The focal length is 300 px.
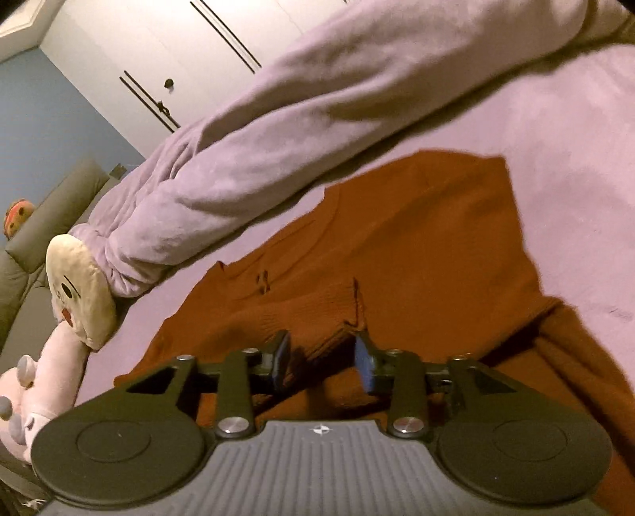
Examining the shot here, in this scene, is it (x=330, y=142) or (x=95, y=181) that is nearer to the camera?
(x=330, y=142)

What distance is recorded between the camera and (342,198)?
0.959 feet

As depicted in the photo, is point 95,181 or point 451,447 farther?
point 95,181

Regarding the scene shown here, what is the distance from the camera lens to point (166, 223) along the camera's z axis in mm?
444

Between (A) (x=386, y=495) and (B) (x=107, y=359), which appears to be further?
(B) (x=107, y=359)

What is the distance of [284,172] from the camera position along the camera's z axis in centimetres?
34.9

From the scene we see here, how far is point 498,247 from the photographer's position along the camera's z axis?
154 mm

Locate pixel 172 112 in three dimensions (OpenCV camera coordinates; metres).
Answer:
(-1.130, -1.183, 1.805)

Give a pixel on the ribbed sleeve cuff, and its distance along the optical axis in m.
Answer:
(333, 313), 0.165 m

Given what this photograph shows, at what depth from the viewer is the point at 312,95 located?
320mm

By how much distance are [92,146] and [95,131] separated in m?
0.160

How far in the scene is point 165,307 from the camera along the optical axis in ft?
1.454

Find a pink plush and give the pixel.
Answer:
[40,381]

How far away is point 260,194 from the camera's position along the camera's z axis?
0.370 meters

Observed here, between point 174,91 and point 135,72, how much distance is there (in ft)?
1.269

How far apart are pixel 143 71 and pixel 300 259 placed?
2.302 meters

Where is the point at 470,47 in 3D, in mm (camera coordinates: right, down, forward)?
(159, -238, 223)

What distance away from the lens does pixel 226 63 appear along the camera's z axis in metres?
1.584

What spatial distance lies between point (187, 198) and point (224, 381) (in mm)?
410
